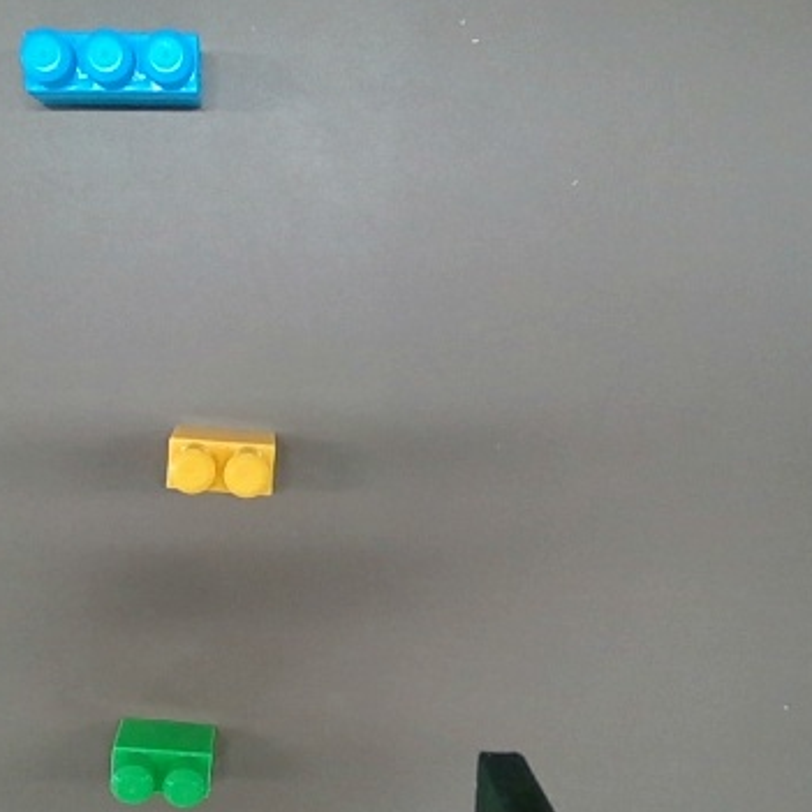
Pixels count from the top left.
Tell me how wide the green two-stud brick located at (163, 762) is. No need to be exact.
7 centimetres
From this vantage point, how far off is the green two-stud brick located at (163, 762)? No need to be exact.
56 centimetres
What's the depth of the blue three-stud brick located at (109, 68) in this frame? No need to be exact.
48 centimetres
